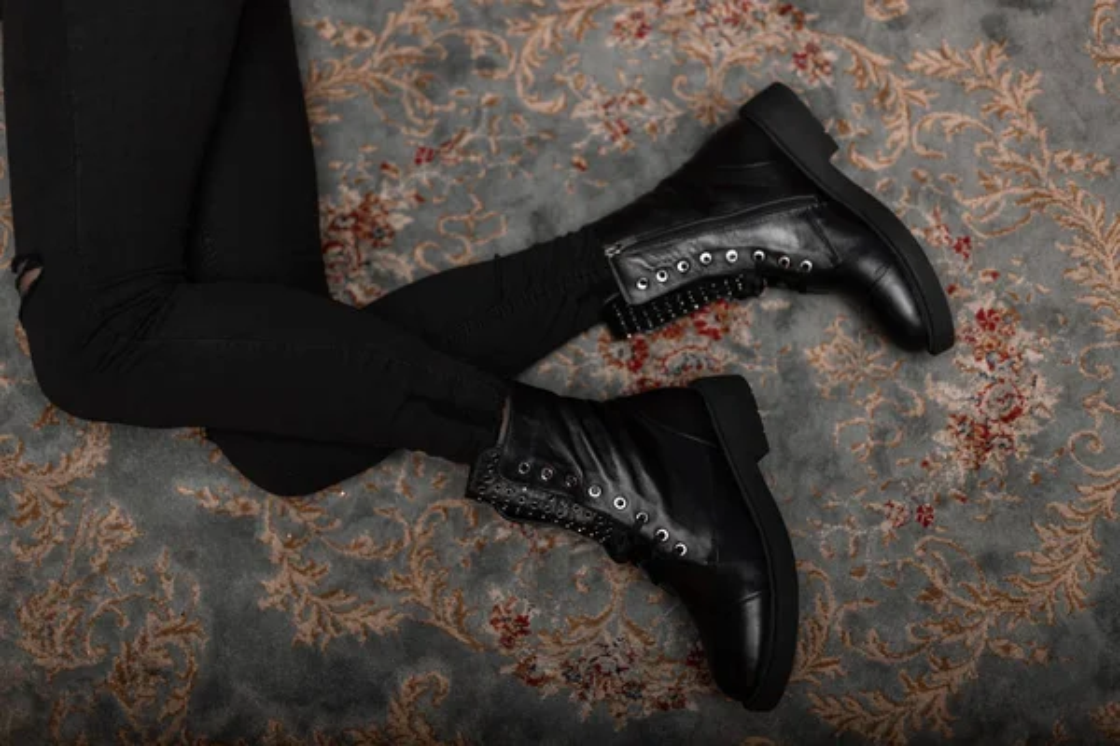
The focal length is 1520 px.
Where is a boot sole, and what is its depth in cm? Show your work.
Location: (770, 524)
Edge pixels: (732, 375), (773, 707)
Apparent span = sqrt((773 - 732)^2 + (707 - 375)^2) = 335 px
Actual span ≈ 26.9 cm
Depth = focal length * actual span / apparent span = 1520 * 26.9 / 335 = 122.1 cm
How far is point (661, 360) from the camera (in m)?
1.326
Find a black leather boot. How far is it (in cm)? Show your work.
Location: (768, 234)
Edge pixels: (603, 219), (928, 260)
Apparent span = sqrt((928 - 603)^2 + (260 - 219)^2) = 328 px
Actual span ≈ 26.9 cm
Depth = focal length * actual span / apparent span = 1520 * 26.9 / 328 = 124.7 cm
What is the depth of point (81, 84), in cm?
107.9
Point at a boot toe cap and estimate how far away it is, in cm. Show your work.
Location: (740, 649)
Edge pixels: (740, 601), (747, 707)
Apparent span = sqrt((747 - 740)^2 + (707 - 601)^2) = 106 px
Actual span ≈ 8.6 cm
Depth = focal length * actual span / apparent span = 1520 * 8.6 / 106 = 123.3 cm
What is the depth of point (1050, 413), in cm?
131.5
